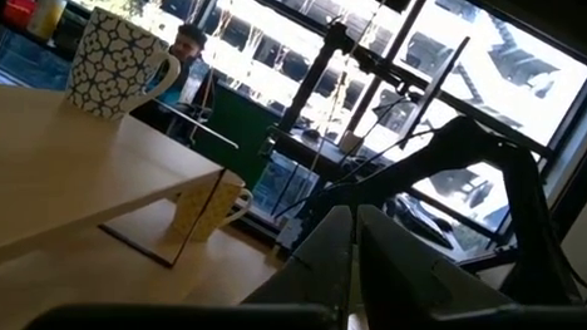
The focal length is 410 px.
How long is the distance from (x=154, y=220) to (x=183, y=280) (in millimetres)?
149

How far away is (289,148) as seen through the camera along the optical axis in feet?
4.29

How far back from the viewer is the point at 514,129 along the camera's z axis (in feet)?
10.14

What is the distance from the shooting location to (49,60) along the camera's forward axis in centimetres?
307.4

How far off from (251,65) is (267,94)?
26.2 cm

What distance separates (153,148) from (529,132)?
332.3cm

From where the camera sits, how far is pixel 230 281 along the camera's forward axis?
1.905 feet

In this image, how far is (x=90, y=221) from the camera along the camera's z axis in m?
0.26

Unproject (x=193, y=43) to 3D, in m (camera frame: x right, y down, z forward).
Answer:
(-0.536, -0.656, 2.190)

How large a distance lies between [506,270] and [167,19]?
10.383 ft

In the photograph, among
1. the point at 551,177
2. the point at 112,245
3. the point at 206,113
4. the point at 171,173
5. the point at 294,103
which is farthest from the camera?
the point at 551,177

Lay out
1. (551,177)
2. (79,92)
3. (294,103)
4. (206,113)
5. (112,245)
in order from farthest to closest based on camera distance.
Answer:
(551,177), (206,113), (294,103), (112,245), (79,92)

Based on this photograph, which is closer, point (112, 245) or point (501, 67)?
point (112, 245)

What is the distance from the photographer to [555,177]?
2994 mm

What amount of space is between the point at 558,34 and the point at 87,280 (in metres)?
3.38

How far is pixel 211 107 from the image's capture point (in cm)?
255.9

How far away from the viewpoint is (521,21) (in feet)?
9.31

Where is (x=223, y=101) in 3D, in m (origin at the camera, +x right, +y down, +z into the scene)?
(-0.550, -0.509, 3.241)

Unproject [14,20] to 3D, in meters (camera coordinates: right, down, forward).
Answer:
(-1.225, -0.635, 1.807)

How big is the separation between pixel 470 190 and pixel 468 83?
844mm

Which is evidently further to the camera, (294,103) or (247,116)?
(247,116)

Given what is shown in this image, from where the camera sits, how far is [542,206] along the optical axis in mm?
494

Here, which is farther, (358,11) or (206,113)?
(358,11)
